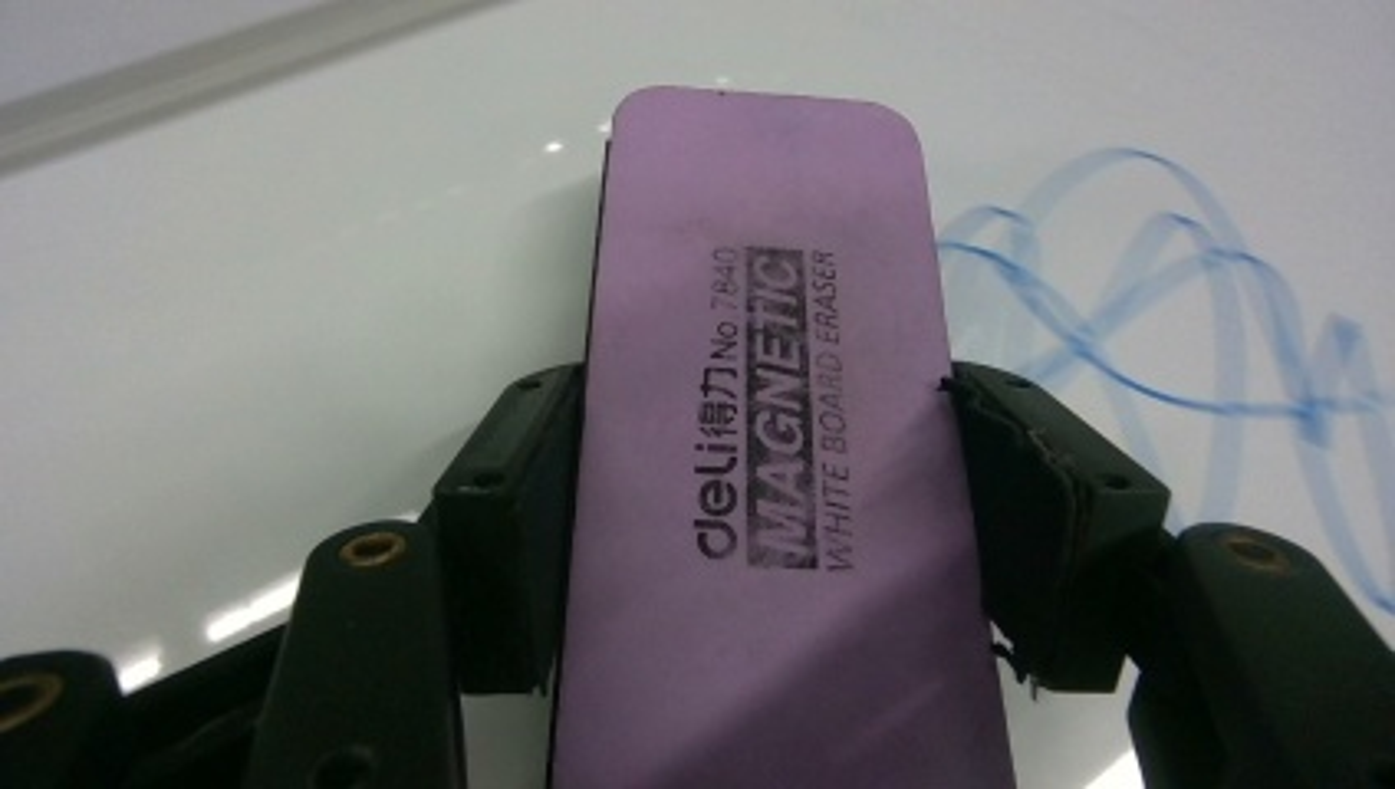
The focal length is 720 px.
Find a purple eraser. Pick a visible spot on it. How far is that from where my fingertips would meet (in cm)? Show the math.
Where the fingertips would meet: pixel (758, 442), depth ≈ 11.4 cm
Purple eraser: pixel (778, 662), depth ≈ 7.4 cm
Ahead = object depth - fingertip depth = 7.4 - 11.4 = -4.0 cm
Right of the fingertips ≈ -0.1 cm
Down from the fingertips ≈ 2.0 cm
Straight-line distance = √(ahead² + right² + down²) = √((-4.0)² + (-0.1)² + 2.0²) = 4.5 cm
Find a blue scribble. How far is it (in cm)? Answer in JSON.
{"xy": [991, 238], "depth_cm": 14.5}
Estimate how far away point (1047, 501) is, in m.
0.07
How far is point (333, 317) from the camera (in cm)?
12.9
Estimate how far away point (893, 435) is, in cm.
8.5
